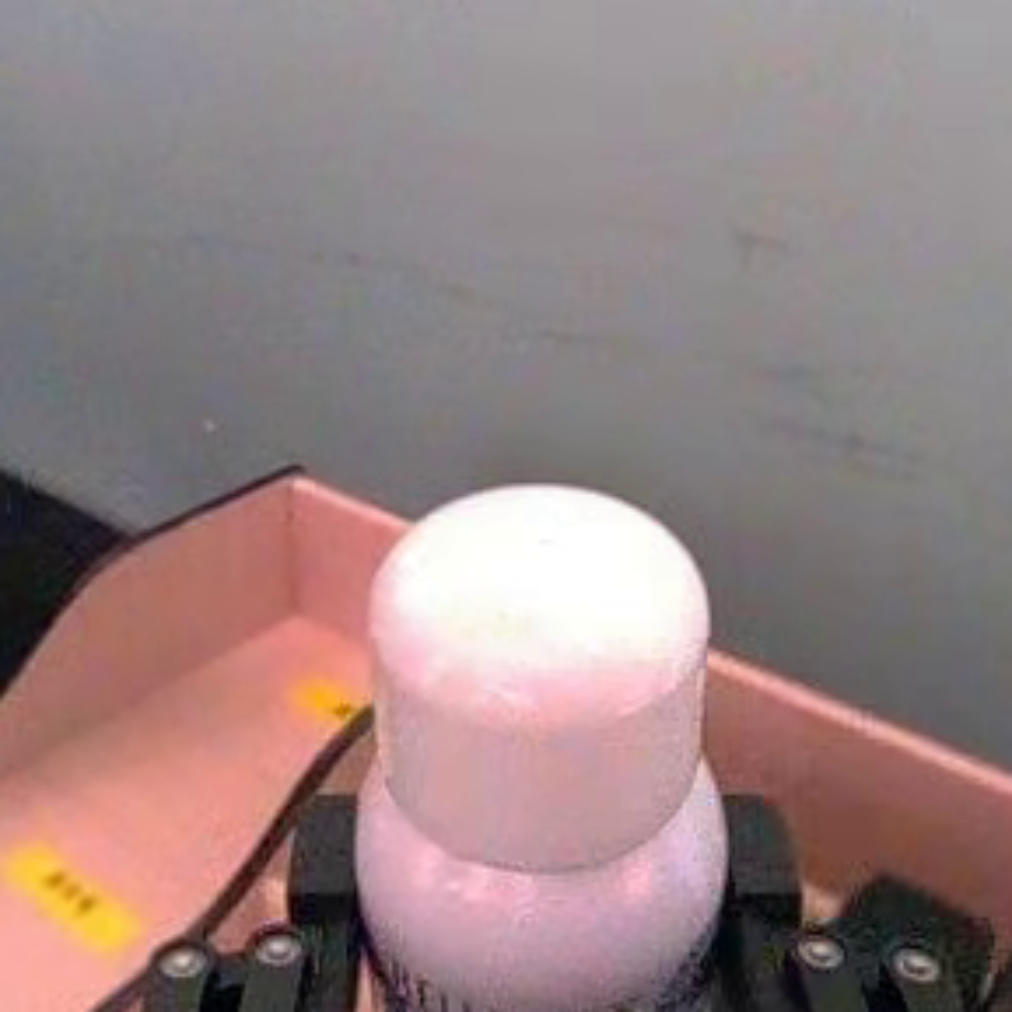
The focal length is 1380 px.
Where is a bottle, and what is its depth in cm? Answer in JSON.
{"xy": [541, 814], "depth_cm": 12.6}
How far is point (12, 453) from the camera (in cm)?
77.9
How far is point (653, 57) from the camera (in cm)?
43.3
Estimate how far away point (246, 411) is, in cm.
62.8
